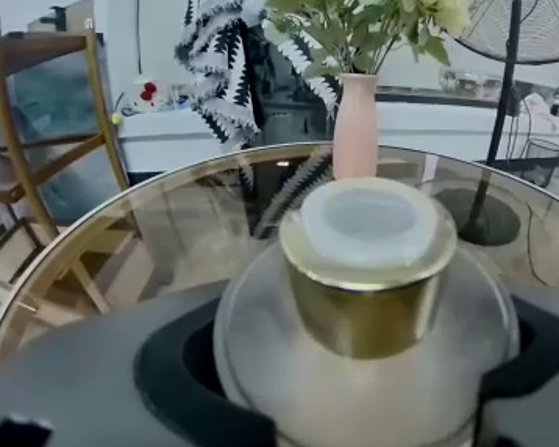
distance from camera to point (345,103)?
0.224 metres.
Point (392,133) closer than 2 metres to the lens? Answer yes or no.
Yes.
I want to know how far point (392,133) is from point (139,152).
1.272 metres.
